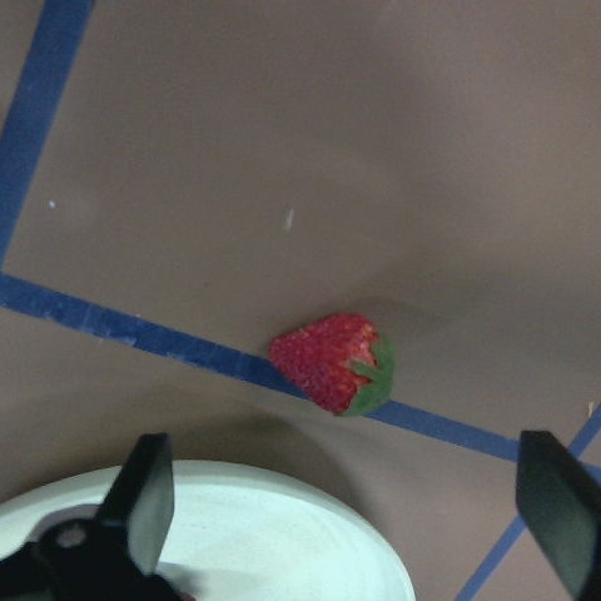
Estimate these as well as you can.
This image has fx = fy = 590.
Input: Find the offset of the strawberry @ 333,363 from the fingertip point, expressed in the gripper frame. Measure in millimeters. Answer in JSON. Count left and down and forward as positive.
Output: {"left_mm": 3, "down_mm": -18, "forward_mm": 12}
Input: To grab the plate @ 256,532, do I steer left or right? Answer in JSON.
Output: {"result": "left"}
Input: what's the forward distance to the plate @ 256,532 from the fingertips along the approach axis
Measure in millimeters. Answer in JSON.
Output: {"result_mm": 39}
